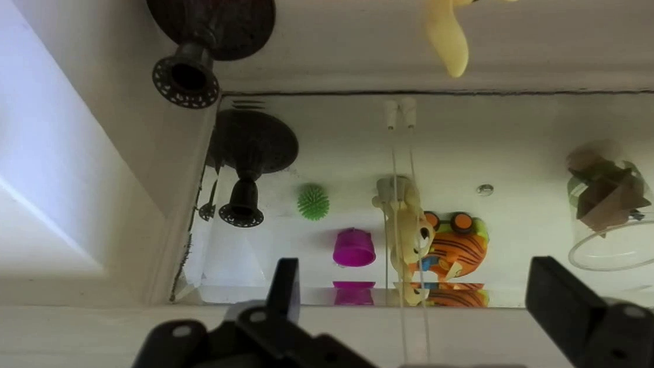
To fit around the green spiky ball, the fingers should spread 36 millimetres.
The green spiky ball sits 490 millimetres from the camera.
